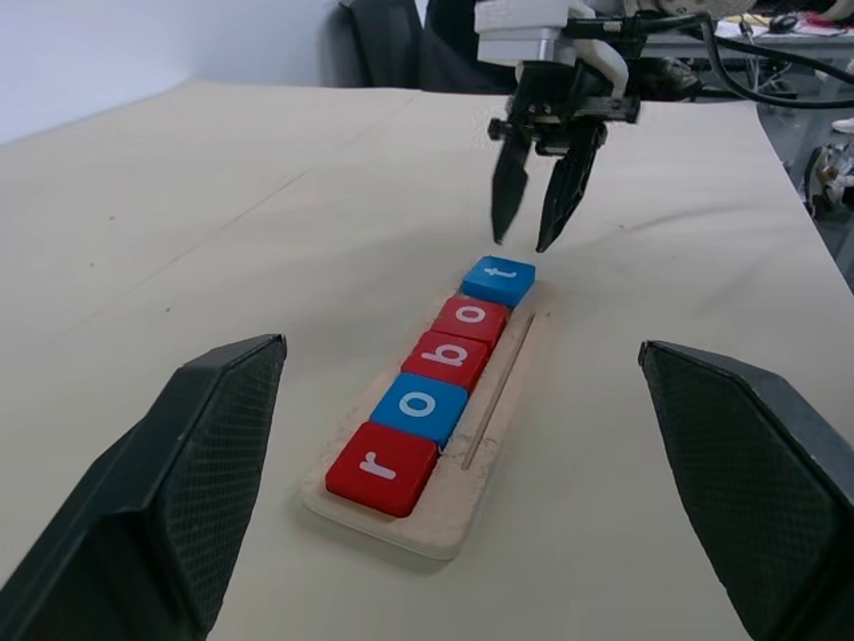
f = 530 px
breadth of the blue block located at (x=419, y=406) (m) = 0.030
